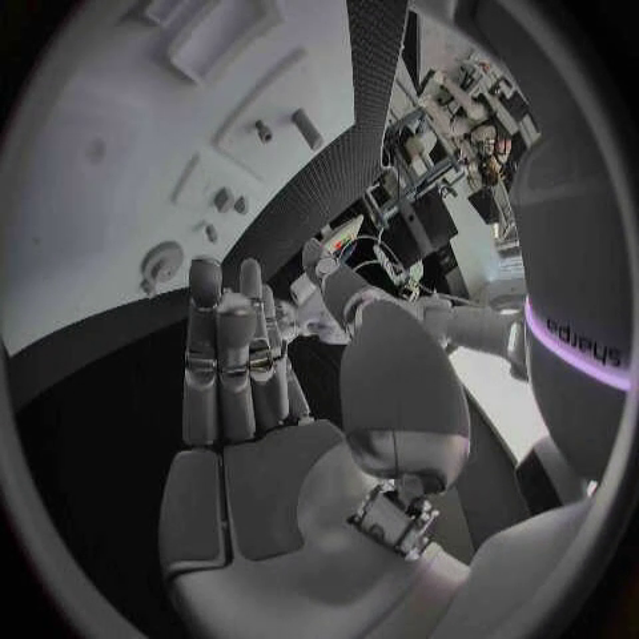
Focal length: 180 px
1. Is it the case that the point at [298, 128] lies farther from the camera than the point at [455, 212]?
Nope.
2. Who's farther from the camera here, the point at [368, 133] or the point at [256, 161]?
The point at [368, 133].
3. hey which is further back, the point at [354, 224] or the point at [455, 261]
The point at [455, 261].
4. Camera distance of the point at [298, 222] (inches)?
18in.
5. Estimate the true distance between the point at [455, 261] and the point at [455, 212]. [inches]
26in.
